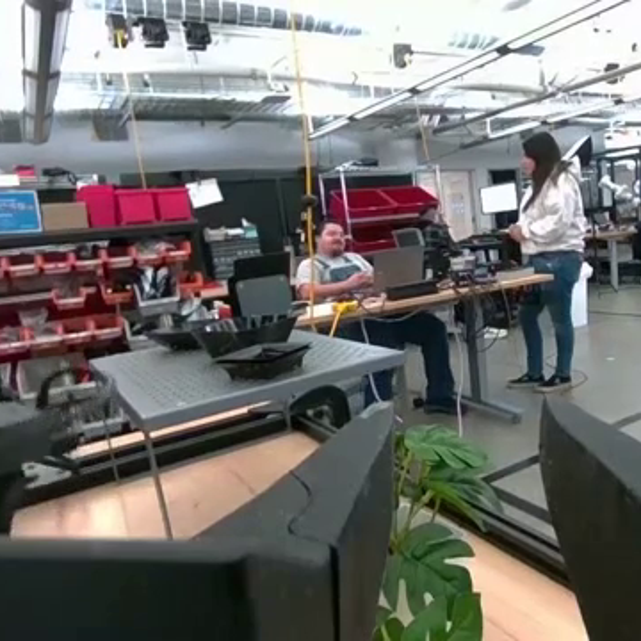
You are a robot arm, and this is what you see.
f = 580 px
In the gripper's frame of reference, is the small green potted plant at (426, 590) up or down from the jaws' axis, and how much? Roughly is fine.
Down 197 mm
